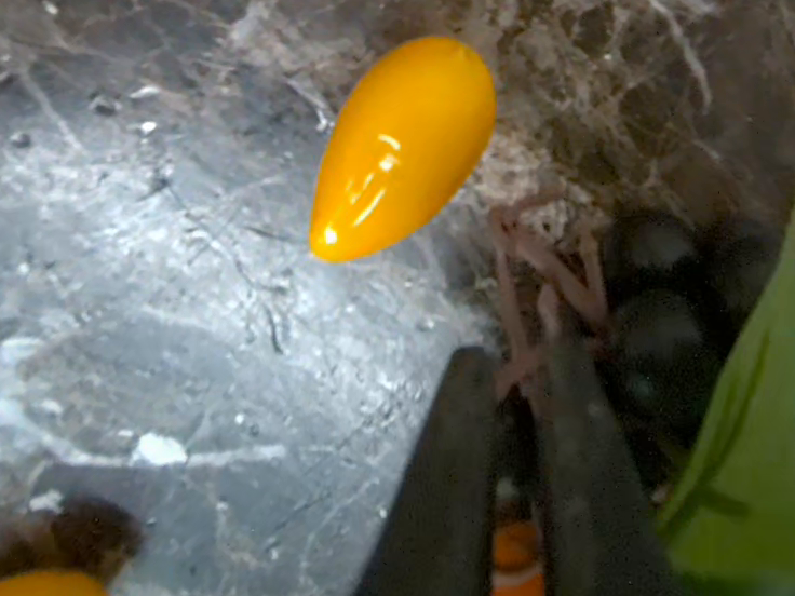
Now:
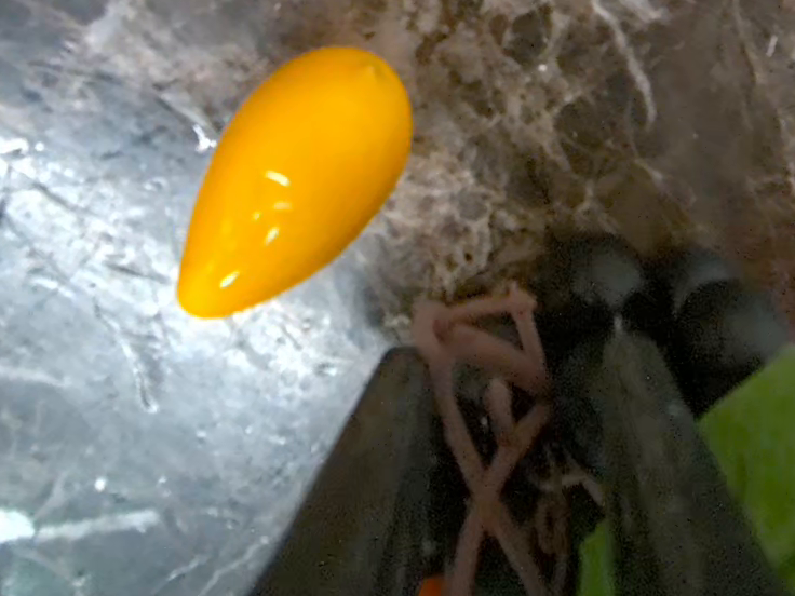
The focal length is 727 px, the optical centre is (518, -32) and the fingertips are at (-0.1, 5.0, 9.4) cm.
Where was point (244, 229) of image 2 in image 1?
[359, 191]
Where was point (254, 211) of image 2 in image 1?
[367, 175]
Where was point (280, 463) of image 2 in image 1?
[387, 408]
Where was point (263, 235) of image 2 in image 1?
[374, 196]
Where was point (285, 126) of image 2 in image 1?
[391, 105]
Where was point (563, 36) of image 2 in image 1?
[624, 28]
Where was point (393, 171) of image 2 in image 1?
[480, 143]
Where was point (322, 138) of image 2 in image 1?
[421, 114]
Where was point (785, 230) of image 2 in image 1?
out of view
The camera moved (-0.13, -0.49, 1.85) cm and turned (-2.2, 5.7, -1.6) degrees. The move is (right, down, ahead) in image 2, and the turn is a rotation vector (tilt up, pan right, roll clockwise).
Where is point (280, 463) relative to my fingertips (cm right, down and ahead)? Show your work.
Same point in image 1: (387, 408)
Lens distortion: small
Corrected for the turn = (387, 408) rotated by (2.2, -5.7, 1.6) degrees = (303, 376)
Shift in y = 376 − 463 = -87 px
Pixels from centre = 376 − (-32) = 408 px
Depth = (focal length × move down − pixels from centre × move ahead) / shift = (727 × (-0.49) − 408 × 1.85) / (-87) = (-356.23 − 754.8) / (-87) = -1111.03 / (-87) = 12.8 cm
Right of the camera ≈ -4.2 cm
Down from the camera ≈ 8.2 cm
Offset = (right, down, depth) − fingertips = (-4.2, 8.2, 12.8) − (-0.1, 5.0, 9.4) = (-4.1, 3.2, 3.4) cm
Would closing now pinch that exact spot? no
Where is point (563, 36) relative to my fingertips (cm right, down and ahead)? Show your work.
Same point in image 1: (624, 28)
Lens distortion: small
Corrected for the turn = (624, 28) rotated by (2.2, -5.7, 1.6) degrees = (549, 1)
Shift in y = 1 − 36 = -35 px
Pixels from centre = 1 − (-32) = 33 px
Depth = (focal length × move down − pixels from centre × move ahead) / shift = (727 × (-0.49) − 33 × 1.85) / (-35) = (-356.23 − 61.05) / (-35) = -417.28 / (-35) = 11.9 cm
Right of the camera = (x − centre x) × depth / focal length = (563 − 518) × 11.9 / 727 = 0.7 cm
Down from the camera = (y − centre y) × depth / focal length = (36 − (-32)) × 11.9 / 727 = 1.1 cm
Offset = (right, down, depth) − fingertips = (0.7, 1.1, 11.9) − (-0.1, 5.0, 9.4) = (0.8, -3.9, 2.5) cm
Would closing now pinch that exact spot? no
